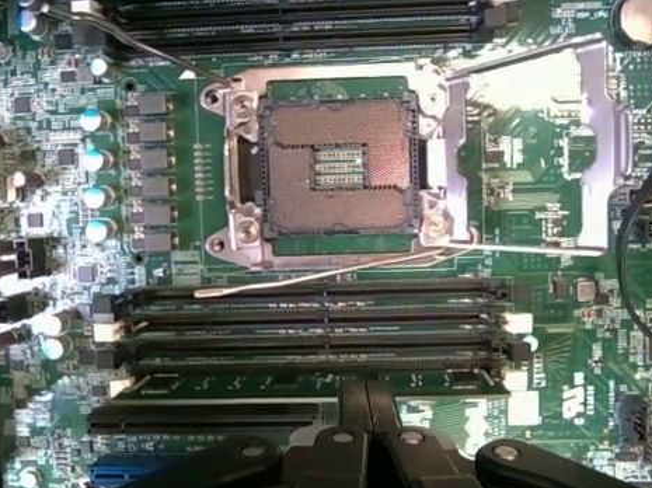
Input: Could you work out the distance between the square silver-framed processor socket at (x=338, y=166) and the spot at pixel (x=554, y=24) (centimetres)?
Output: 9.6
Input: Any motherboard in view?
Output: yep
